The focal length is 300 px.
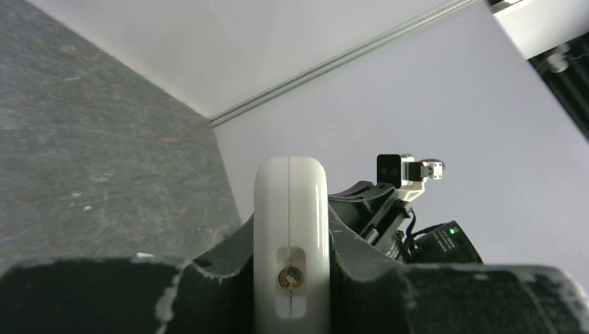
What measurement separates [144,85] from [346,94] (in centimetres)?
57.3

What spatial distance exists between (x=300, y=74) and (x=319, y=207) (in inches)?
37.56

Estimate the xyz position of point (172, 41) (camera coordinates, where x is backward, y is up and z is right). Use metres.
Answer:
(-0.686, 0.290, -0.292)

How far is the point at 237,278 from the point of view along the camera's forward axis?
65 mm

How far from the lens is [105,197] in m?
0.463

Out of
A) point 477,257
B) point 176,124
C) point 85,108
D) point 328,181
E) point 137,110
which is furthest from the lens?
point 328,181

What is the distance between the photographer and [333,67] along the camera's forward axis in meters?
0.971

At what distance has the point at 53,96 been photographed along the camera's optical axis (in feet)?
1.468

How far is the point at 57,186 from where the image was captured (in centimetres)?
39.6

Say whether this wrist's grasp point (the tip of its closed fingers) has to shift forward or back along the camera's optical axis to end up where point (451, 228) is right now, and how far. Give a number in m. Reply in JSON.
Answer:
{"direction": "forward", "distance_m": 0.182}

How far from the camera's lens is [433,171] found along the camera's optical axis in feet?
1.153

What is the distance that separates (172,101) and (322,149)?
449 millimetres

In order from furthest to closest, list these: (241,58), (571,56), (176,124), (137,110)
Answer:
(571,56), (241,58), (176,124), (137,110)

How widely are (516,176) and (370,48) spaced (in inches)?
21.83

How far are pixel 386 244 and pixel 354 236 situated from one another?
229mm

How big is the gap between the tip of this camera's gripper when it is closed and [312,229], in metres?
0.076

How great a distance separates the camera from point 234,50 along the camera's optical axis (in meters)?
0.783

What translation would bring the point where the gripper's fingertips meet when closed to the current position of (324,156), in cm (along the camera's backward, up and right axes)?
(-77.3, 5.3, 8.1)

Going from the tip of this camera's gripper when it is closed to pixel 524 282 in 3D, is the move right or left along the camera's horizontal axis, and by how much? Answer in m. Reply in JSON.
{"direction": "right", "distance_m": 0.026}

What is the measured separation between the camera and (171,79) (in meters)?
0.793

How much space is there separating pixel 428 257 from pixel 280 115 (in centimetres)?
74.0

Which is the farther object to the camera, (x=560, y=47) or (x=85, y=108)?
(x=560, y=47)

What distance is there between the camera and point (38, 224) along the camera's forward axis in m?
0.355

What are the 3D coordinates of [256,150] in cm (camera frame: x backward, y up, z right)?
(-98.4, 5.4, -14.0)

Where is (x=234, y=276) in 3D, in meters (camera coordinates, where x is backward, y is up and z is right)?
(-0.064, -0.023, -0.014)

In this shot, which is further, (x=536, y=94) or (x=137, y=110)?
(x=536, y=94)

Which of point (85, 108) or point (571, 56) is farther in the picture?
point (571, 56)
